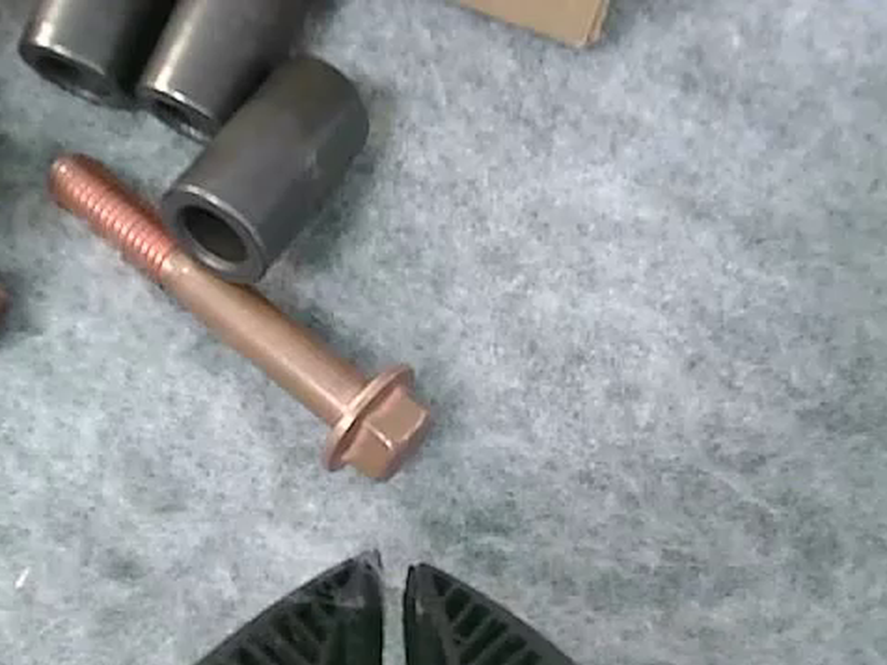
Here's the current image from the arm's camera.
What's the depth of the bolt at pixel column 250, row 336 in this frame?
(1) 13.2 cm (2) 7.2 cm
(1)
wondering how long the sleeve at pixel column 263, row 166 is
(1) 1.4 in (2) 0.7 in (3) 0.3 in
(1)
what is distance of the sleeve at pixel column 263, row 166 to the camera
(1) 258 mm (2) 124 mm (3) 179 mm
(2)
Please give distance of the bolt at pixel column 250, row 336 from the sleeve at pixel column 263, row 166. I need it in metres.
0.025 m.
